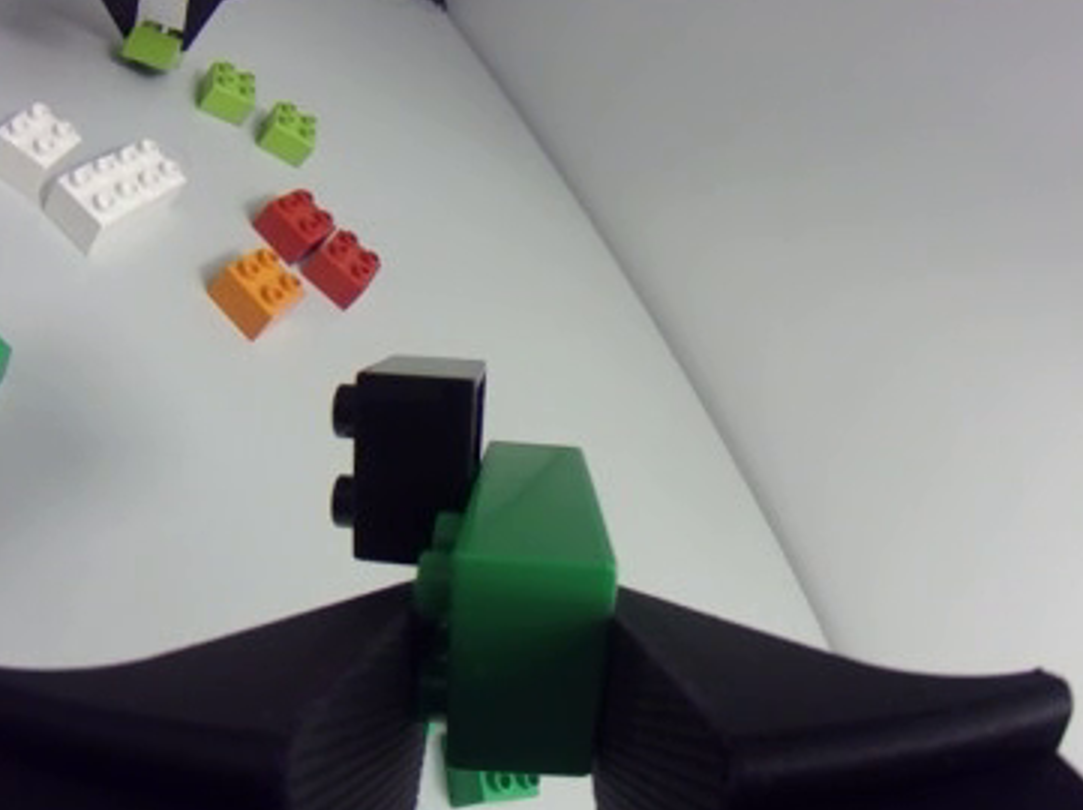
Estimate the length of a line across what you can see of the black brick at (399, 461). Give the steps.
Actual size: about 2.0 cm
Edges: (355, 461), (478, 461)
Size in pixels = 478 - 355 = 123 px
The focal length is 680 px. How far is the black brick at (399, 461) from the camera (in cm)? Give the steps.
Depth = focal length * actual size / size in pixels = 680 * 2.0 / 123 = 11.1 cm
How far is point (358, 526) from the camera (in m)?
0.109
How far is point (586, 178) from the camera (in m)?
0.812
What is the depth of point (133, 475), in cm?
21.0
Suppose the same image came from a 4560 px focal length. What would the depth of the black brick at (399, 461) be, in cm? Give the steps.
Depth = focal length * actual size / size in pixels = 4560 * 2.0 / 123 = 74.1 cm
